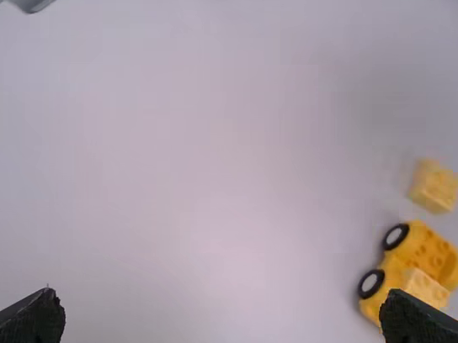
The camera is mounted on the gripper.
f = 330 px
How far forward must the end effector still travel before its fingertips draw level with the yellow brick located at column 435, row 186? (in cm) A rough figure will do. 19 centimetres
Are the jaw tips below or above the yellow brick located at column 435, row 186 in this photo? Below
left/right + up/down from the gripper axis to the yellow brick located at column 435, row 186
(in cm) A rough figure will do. Right 20 centimetres and down 5 centimetres
